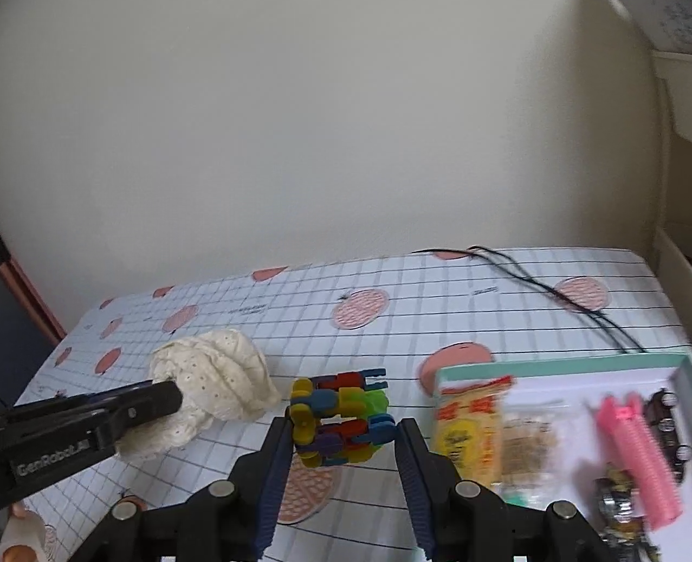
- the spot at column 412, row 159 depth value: 0.440 m
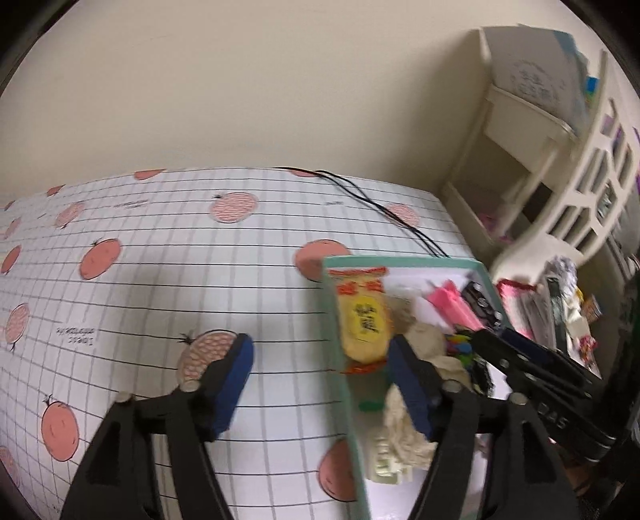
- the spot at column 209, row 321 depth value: 0.204 m
